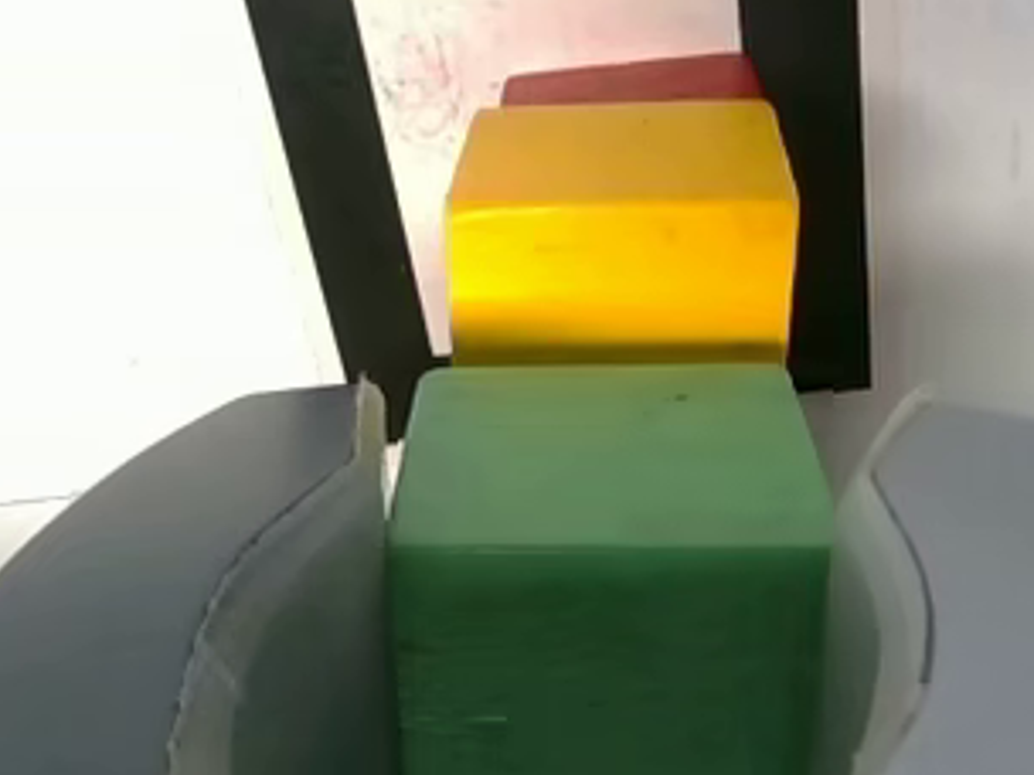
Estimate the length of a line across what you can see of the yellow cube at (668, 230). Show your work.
Actual size ≈ 4.0 cm
Edges: (447, 233), (793, 229)
Size in the image = √((793 - 447)² + (233 - 229)²) = 346 px
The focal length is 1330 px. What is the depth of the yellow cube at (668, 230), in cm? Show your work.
Distance = focal length · actual size / size in the image = 1330 · 4.0 / 346 = 15.4 cm
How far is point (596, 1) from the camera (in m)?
0.214
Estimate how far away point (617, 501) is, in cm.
12.1
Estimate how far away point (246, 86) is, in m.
0.230
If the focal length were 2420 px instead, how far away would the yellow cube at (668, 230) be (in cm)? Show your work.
Distance = focal length · actual size / size in the image = 2420 · 4.0 / 346 = 28.0 cm
